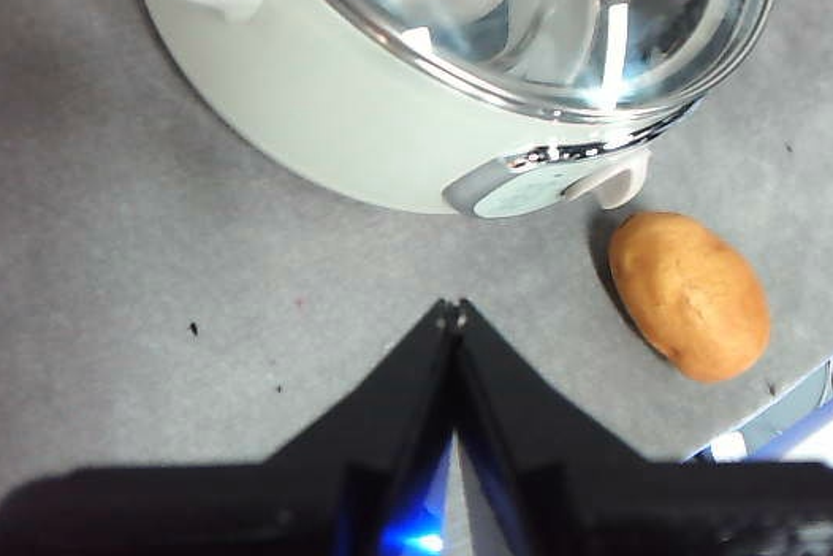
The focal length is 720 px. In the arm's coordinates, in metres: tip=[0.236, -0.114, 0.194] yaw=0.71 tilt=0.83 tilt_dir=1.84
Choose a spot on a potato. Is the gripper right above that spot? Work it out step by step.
Potato: pixel (691, 295)
Spot straight below the gripper: (258, 398)
Gap right in the picture ≈ 0.199 m
Gap up in the picture ≈ 0.052 m
Picture right, in the arm's axes = (cos(yaw), sin(yaw)) = (cos(0.71), sin(0.71)) = (0.758, 0.652)
Picture up, in the arm's axes = (-sin(yaw), cos(yaw)) = (-0.652, 0.758)
Move = gap right * picture right + gap up * picture up = 0.199 * (0.758, 0.652) + 0.052 * (-0.652, 0.758) = (0.117, 0.169) m
New position = tip + move = (0.236, -0.114) + (0.117, 0.169) = (0.353, 0.055) m
Length of the move = sqrt(0.117^2 + 0.169^2) = 0.206 m
Lined up (within 0.02 m)? 0.206 >= 0.02, so no
